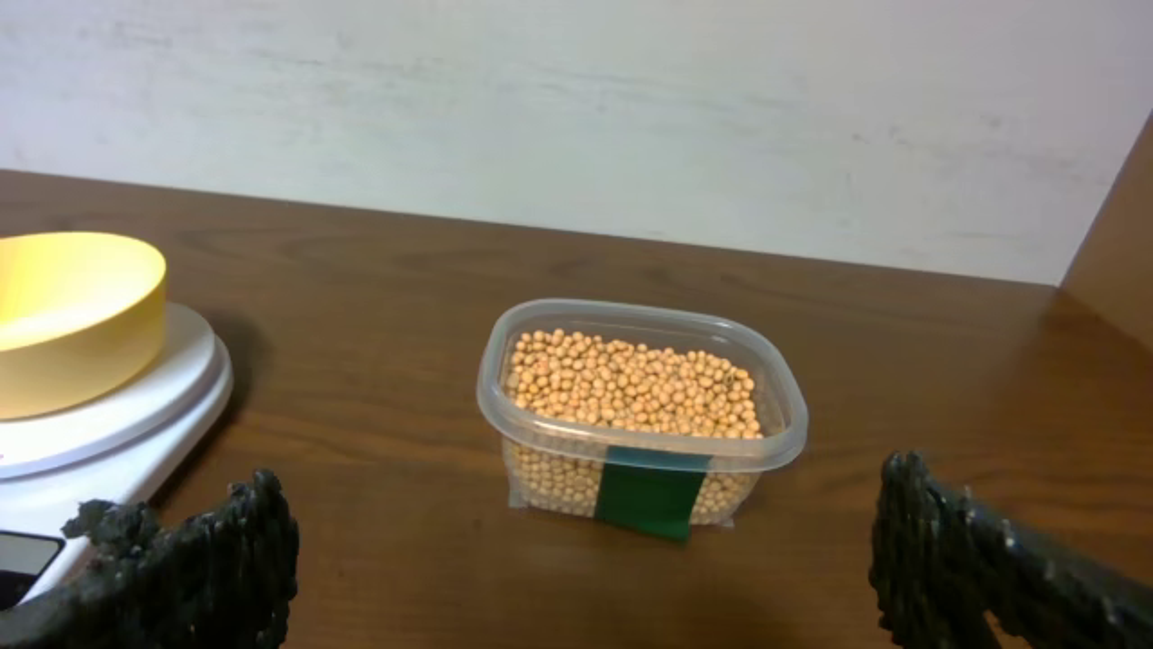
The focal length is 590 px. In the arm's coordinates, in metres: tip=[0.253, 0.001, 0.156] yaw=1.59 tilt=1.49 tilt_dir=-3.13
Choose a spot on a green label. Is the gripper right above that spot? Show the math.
Green label: pixel (645, 498)
Spot straight below the gripper: below the picture
Error right in the picture: about 0.048 m
Error up in the picture: about 0.135 m
Picture right, in the arm's axes = (cos(yaw), sin(yaw)) = (cos(1.59), sin(1.59)) = (-0.019, 1.000)
Picture up, in the arm's axes = (-sin(yaw), cos(yaw)) = (-1.000, -0.019)
Move = error right * picture right + error up * picture up = 0.048 * (-0.019, 1.000) + 0.135 * (-1.000, -0.019) = (-0.136, 0.045) m
Target = tip + move = (0.253, 0.001) + (-0.136, 0.045) = (0.117, 0.046) m
Distance to move = sqrt((-0.136)^2 + 0.045^2) = 0.143 m
Lined up (within 0.02 m)? 0.143 >= 0.02, so no
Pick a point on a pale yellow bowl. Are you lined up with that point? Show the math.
Pale yellow bowl: pixel (81, 278)
Spot straight below the gripper: below the picture
Error right in the picture: about -0.267 m
Error up in the picture: about 0.227 m
Picture right, in the arm's axes = (cos(yaw), sin(yaw)) = (cos(1.59), sin(1.59)) = (-0.019, 1.000)
Picture up, in the arm's axes = (-sin(yaw), cos(yaw)) = (-1.000, -0.019)
Move = error right * picture right + error up * picture up = -0.267 * (-0.019, 1.000) + 0.227 * (-1.000, -0.019) = (-0.222, -0.271) m
Target = tip + move = (0.253, 0.001) + (-0.222, -0.271) = (0.031, -0.270) m
Distance to move = sqrt((-0.222)^2 + (-0.271)^2) = 0.350 m
Lined up (within 0.02 m)? 0.350 >= 0.02, so no
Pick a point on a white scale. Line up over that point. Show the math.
White scale: pixel (101, 449)
Spot straight below the gripper: below the picture
Error right in the picture: about -0.204 m
Error up in the picture: about 0.136 m
Picture right, in the arm's axes = (cos(yaw), sin(yaw)) = (cos(1.59), sin(1.59)) = (-0.019, 1.000)
Picture up, in the arm's axes = (-sin(yaw), cos(yaw)) = (-1.000, -0.019)
Move = error right * picture right + error up * picture up = -0.204 * (-0.019, 1.000) + 0.136 * (-1.000, -0.019) = (-0.132, -0.207) m
Target = tip + move = (0.253, 0.001) + (-0.132, -0.207) = (0.121, -0.206) m
Distance to move = sqrt((-0.132)^2 + (-0.207)^2) = 0.246 m
Lined up before the move (within 0.02 m)? 0.246 >= 0.02, so no
